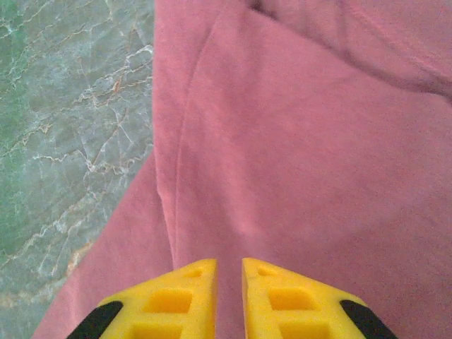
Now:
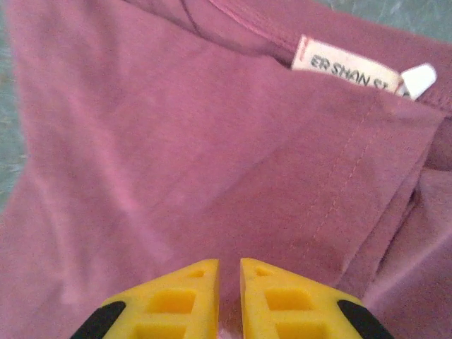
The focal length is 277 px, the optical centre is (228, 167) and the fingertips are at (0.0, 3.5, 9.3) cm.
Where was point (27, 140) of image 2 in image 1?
[157, 153]
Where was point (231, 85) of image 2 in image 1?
[384, 118]
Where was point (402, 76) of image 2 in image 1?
out of view
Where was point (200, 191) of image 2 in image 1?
[332, 219]
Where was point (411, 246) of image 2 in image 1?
out of view
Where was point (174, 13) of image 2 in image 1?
[328, 38]
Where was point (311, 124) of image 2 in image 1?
out of view
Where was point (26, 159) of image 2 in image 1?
[153, 172]
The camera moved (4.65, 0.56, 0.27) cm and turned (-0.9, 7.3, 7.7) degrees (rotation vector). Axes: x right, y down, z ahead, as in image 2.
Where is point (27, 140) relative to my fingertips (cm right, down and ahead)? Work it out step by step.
In image 1: (157, 153)
Lens distortion: small
With the camera's turn undone = (157, 153) rotated by (0.9, -7.3, -7.7) degrees = (116, 160)
Parallax in x = 116 − 27 = 89 px
Pixels from centre = 116 − 228 = -112 px
Depth = (focal length × move right − pixels from centre × move ahead) / parallax = (277 × 4.65 − (-112) × 0.27) / 89 = (1288.05 − (-30.24)) / 89 = 1318.29 / 89 = 14.8 cm
Right of the camera ≈ -10.9 cm
Down from the camera ≈ -1.4 cm
From the fingertips = (right, down, depth) − fingertips = (-10.9, -1.4, 14.8) − (0.0, 3.5, 9.3) = (-10.9, -4.9, 5.5) cm
Between the fingers? no
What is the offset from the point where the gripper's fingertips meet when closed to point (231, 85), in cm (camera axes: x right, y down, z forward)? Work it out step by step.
In image 1: (384, 118)
Lens distortion: small
With the camera's turn undone = (384, 118) rotated by (0.9, -7.3, -7.7) degrees = (333, 99)
Parallax in x = 333 − 231 = 102 px
Pixels from centre = 333 − 228 = 105 px
Depth = (focal length × move right − pixels from centre × move ahead) / parallax = (277 × 4.65 − 105 × 0.27) / 102 = (1288.05 − 28.35) / 102 = 1259.7 / 102 = 12.3 cm
Right of the camera = (x − centre x) × depth / focal length = (231 − 228) × 12.3 / 277 = 0.1 cm
Down from the camera = (y − centre y) × depth / focal length = (85 − 167) × 12.3 / 277 = -3.6 cm
From the fingertips = (right, down, depth) − fingertips = (0.1, -3.6, 12.3) − (0.0, 3.5, 9.3) = (0.1, -7.1, 3.0) cm
Between the fingers? no
